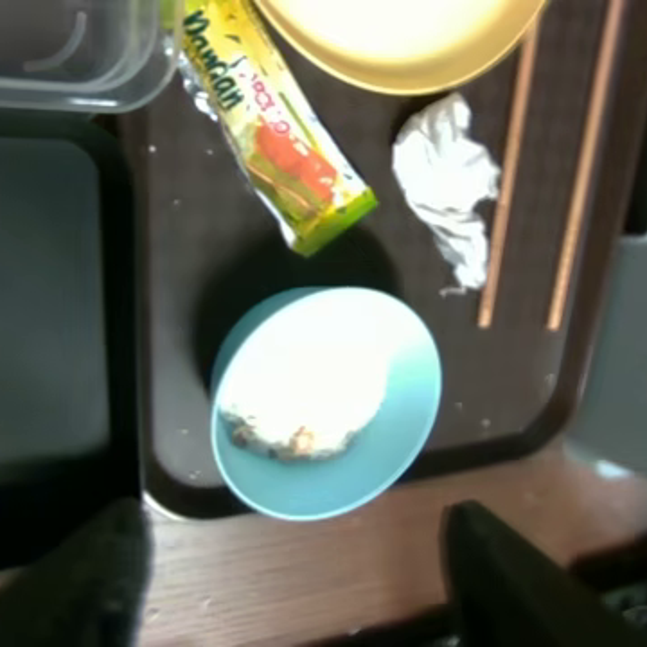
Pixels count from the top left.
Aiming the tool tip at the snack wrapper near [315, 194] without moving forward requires 1.1 centimetres to the right and 0.5 centimetres up.
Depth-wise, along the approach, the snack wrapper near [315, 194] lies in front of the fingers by 20.7 centimetres.
